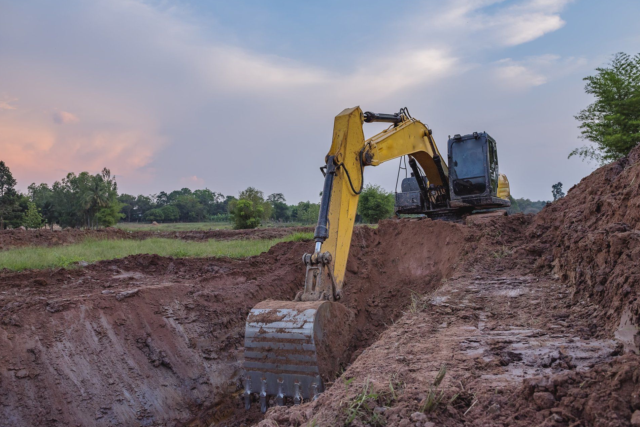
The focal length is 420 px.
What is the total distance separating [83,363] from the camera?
5196 mm

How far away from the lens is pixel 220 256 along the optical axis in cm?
1086

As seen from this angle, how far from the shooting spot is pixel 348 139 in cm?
517

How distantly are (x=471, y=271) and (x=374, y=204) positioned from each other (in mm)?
28986

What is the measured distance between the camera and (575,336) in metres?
3.00

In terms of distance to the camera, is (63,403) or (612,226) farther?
(63,403)

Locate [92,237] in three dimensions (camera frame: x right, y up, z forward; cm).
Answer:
(-1080, -112, 1984)

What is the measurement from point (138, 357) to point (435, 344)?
4.18m

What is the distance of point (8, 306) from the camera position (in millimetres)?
5549

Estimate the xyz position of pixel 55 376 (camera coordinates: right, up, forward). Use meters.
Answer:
(-3.13, -1.93, 4.94)

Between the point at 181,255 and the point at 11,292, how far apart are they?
484 centimetres

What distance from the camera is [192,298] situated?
6.75 m

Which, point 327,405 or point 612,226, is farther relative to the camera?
point 612,226

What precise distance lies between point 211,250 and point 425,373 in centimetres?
1033

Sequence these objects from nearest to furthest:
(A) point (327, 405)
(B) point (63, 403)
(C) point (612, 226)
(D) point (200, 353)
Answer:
1. (A) point (327, 405)
2. (C) point (612, 226)
3. (B) point (63, 403)
4. (D) point (200, 353)

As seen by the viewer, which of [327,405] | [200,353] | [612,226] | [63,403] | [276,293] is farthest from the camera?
[276,293]

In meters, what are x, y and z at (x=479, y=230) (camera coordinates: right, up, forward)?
(2.73, -0.29, 7.12)

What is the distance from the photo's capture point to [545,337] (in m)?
3.07

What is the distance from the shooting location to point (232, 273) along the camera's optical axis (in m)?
8.16

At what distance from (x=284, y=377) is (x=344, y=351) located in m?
0.78

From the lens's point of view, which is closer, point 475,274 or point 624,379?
point 624,379

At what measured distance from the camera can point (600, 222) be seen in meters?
4.73

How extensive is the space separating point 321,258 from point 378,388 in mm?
2339
